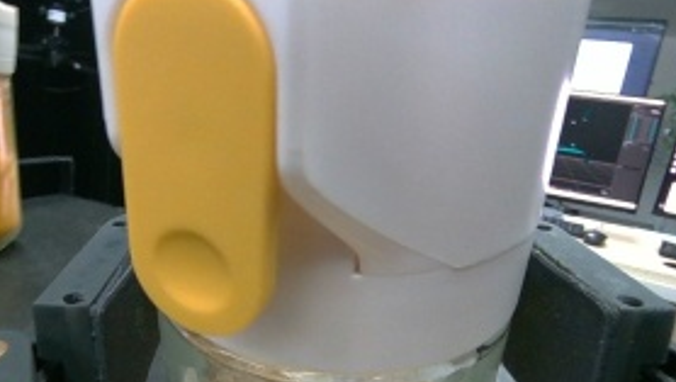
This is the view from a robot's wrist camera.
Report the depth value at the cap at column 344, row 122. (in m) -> 0.052
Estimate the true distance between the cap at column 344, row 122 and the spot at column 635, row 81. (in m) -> 5.077
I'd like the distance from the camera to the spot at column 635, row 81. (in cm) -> 448.3
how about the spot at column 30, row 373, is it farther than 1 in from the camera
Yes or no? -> yes
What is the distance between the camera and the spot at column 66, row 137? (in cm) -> 127.6
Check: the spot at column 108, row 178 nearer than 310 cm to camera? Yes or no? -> yes
